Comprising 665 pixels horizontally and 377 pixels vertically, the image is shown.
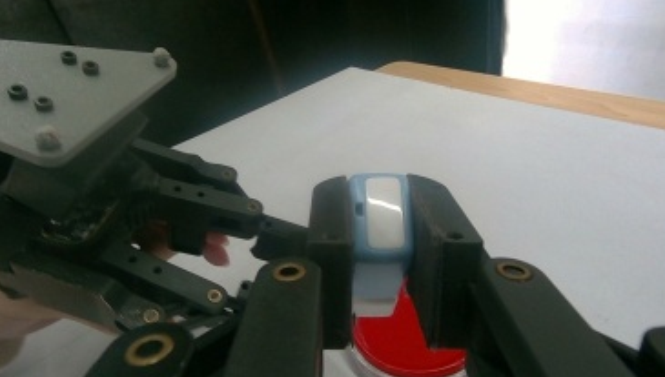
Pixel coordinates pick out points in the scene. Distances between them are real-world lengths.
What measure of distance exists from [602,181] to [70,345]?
0.390 metres

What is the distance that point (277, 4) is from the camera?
1.123 metres

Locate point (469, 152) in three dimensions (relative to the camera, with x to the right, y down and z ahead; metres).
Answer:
(0.124, -0.033, 0.356)

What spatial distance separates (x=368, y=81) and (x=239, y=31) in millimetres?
696

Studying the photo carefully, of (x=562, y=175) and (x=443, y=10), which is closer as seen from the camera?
(x=562, y=175)

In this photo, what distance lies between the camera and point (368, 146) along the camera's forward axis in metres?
0.404

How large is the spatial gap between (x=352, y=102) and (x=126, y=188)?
14.78 inches

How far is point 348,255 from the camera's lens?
74 millimetres

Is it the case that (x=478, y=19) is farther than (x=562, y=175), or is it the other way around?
(x=478, y=19)

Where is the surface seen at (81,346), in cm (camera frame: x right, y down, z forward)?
(-16.5, 10.4, 26.3)

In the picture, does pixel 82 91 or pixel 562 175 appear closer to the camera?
pixel 82 91

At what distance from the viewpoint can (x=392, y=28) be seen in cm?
132.6

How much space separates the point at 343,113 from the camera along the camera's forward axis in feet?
1.573

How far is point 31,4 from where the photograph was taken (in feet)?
2.884

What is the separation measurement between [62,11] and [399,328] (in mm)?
1067

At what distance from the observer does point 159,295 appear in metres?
0.145

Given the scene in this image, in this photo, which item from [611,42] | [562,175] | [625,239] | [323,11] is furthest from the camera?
[611,42]

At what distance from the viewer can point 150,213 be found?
173 millimetres

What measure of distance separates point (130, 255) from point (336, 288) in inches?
4.16

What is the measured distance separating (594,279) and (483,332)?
7.73 inches

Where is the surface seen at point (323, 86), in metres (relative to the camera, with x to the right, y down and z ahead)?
(-0.013, -0.147, 0.571)

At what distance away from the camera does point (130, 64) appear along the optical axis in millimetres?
135

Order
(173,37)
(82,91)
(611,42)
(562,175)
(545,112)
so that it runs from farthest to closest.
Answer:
(611,42) > (173,37) > (545,112) > (562,175) > (82,91)
